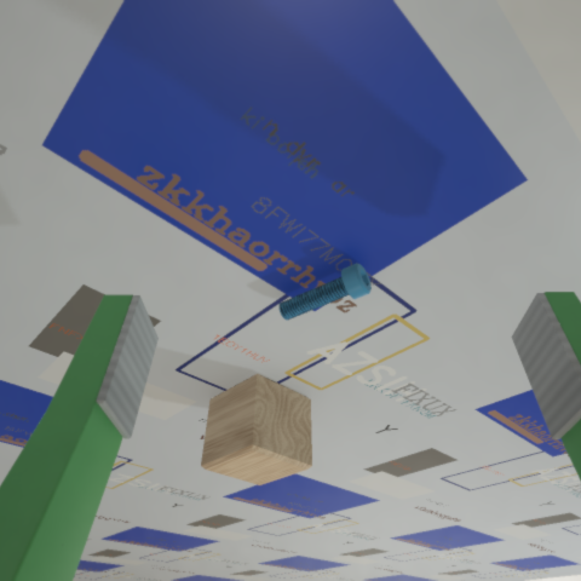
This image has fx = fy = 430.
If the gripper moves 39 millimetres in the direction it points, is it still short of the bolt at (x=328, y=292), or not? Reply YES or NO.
NO.

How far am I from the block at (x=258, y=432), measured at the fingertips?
70 millimetres.

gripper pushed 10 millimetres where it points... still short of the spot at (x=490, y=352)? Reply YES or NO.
YES.

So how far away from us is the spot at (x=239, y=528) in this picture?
368 millimetres.

